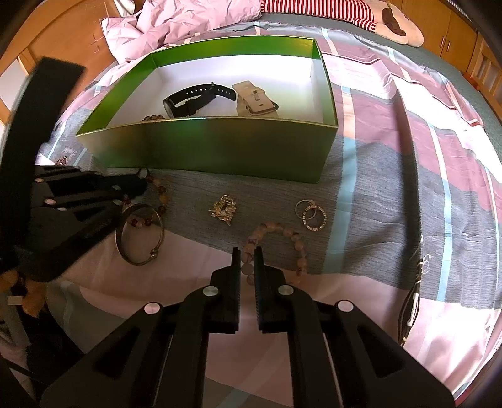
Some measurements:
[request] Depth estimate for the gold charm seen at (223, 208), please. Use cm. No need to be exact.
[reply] 17 centimetres
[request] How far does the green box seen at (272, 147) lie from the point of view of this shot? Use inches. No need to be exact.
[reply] 5 inches
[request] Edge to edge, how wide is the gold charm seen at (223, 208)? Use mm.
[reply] 20 millimetres
